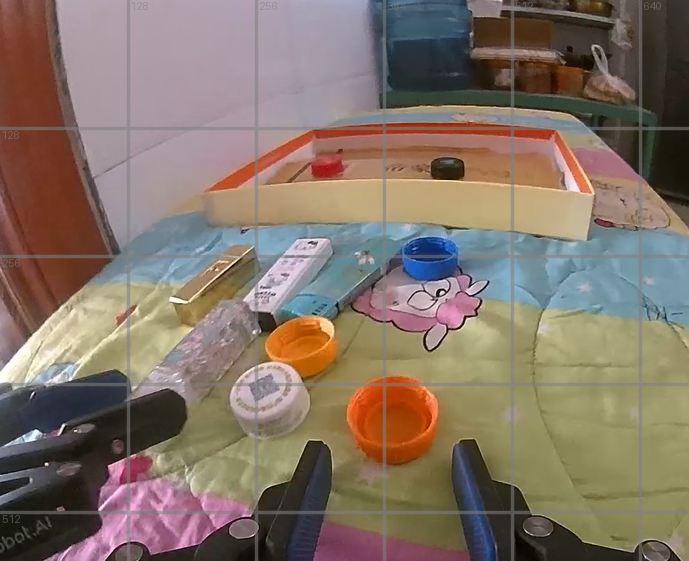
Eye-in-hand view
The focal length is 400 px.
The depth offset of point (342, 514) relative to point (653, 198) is -18.3 centimeters.
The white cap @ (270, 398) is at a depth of 13.9 centimeters.
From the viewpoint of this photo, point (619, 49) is 142.9 centimeters away.
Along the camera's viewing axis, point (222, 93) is 48.4 centimeters out.
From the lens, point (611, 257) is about 20.8 centimeters away.
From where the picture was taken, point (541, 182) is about 31.3 centimeters away.
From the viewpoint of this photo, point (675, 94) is 128.2 centimeters away.
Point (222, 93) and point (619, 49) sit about 203.9 centimeters from each other.
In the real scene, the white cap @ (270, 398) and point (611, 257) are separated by 21.3 centimeters, point to point.
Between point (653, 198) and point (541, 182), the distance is 12.1 centimeters.
